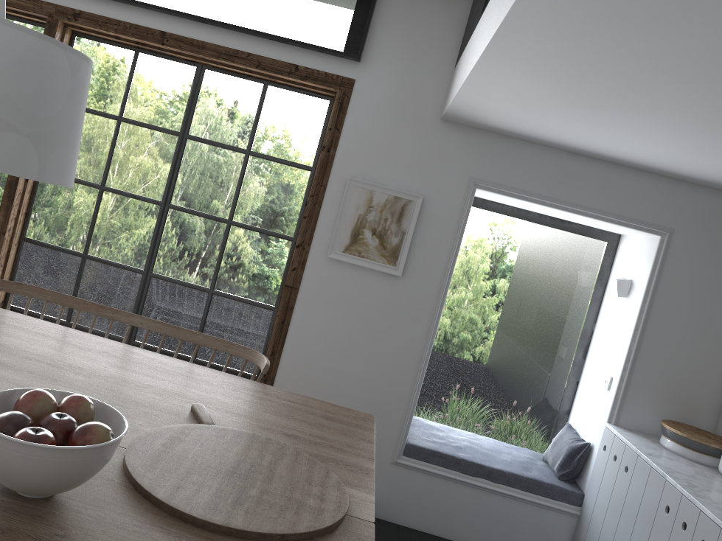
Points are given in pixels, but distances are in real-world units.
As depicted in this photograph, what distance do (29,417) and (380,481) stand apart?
2.75 metres

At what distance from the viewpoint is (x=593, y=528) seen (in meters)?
3.59

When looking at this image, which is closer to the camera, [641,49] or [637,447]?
[641,49]

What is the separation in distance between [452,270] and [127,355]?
1910 millimetres

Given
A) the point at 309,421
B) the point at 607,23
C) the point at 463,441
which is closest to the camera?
the point at 607,23

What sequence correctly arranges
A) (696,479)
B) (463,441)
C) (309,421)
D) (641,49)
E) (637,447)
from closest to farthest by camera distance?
(641,49)
(309,421)
(696,479)
(637,447)
(463,441)

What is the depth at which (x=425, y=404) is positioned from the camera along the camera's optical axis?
439 cm

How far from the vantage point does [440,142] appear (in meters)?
3.67

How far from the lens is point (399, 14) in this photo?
362 centimetres

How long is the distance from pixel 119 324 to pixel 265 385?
1.71 m

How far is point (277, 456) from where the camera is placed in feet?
6.23

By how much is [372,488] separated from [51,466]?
3.11ft

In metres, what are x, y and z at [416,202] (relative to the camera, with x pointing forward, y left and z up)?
(3.68, -0.31, 0.39)

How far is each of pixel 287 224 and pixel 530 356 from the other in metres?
1.82

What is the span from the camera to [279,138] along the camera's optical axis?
12.6ft

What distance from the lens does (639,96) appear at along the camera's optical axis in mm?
2284

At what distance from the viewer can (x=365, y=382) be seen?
12.4ft

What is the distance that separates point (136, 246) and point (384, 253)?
4.96 feet

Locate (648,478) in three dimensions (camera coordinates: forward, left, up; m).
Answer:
(3.16, -1.33, -0.96)

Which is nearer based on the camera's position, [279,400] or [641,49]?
[641,49]

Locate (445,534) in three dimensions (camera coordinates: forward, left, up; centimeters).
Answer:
(383, -48, -150)

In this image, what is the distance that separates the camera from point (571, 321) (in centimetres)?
433

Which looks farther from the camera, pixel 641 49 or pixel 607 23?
pixel 641 49
